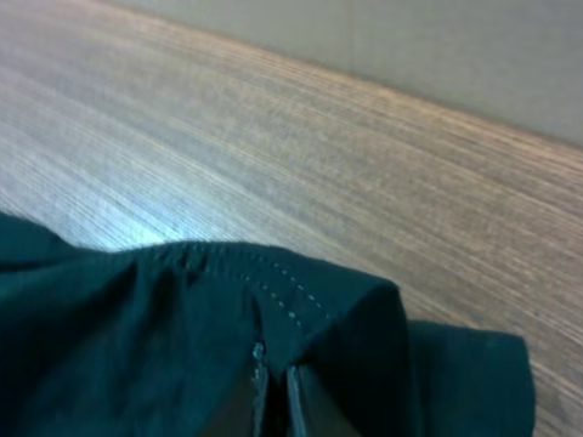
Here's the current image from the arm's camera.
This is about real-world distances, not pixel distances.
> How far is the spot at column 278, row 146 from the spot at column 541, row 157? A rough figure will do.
12 centimeters.
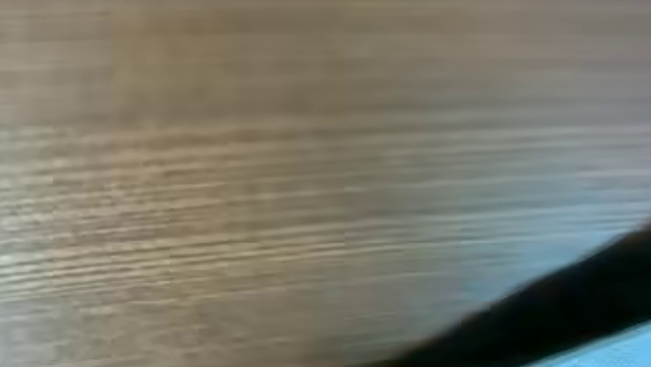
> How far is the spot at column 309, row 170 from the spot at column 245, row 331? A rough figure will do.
5 centimeters.
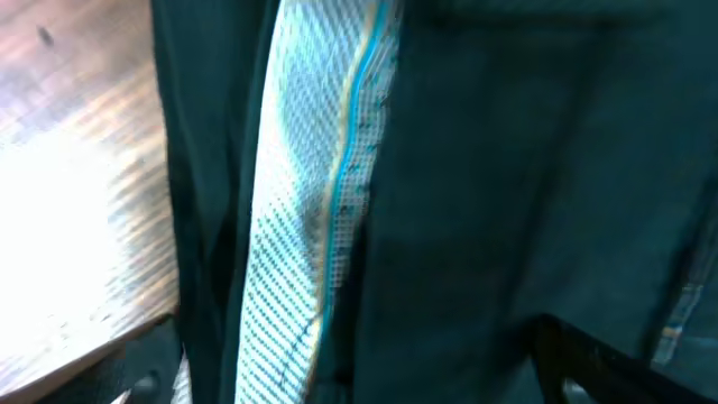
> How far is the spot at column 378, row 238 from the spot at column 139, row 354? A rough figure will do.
6 centimeters.
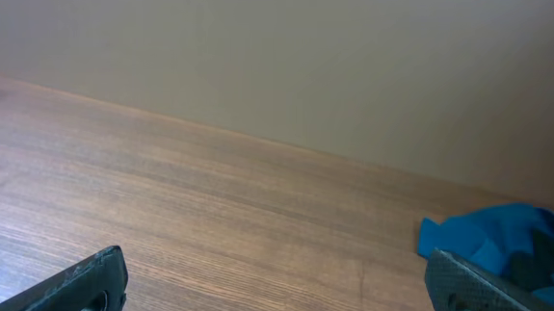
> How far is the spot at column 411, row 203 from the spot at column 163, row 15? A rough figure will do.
54 centimeters.
